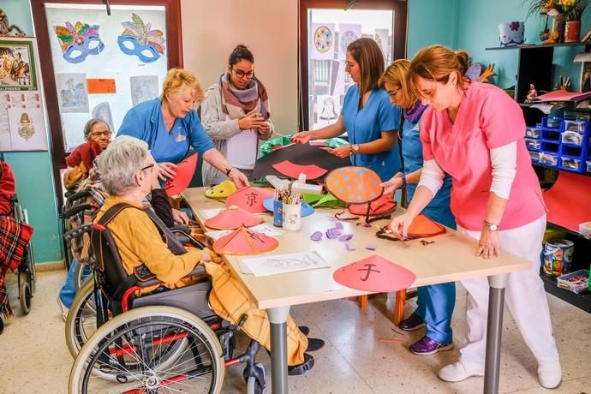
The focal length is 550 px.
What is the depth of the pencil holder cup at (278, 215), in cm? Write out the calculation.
Opposite edges: (278, 199), (278, 227)
Actual size ≈ 11.5 cm
Size in pixels = 227 - 199 = 28 px
Distance from the camera = focal length * actual size / size in pixels = 550 * 11.5 / 28 = 225.9 cm
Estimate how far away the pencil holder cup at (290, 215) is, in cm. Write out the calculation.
Opposite edges: (292, 203), (292, 231)
Actual size ≈ 11.2 cm
Size in pixels = 231 - 203 = 28 px
Distance from the camera = focal length * actual size / size in pixels = 550 * 11.2 / 28 = 220.0 cm
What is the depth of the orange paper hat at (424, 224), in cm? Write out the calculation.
Opposite edges: (407, 232), (446, 229)
Actual size ≈ 15.1 cm
Size in pixels = sqrt((446 - 407)^2 + (232 - 229)^2) = 39 px
Distance from the camera = focal length * actual size / size in pixels = 550 * 15.1 / 39 = 212.9 cm
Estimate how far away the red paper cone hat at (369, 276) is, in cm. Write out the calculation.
Opposite edges: (332, 275), (415, 275)
Actual size ≈ 26.1 cm
Size in pixels = 415 - 332 = 83 px
Distance from the camera = focal length * actual size / size in pixels = 550 * 26.1 / 83 = 173.0 cm
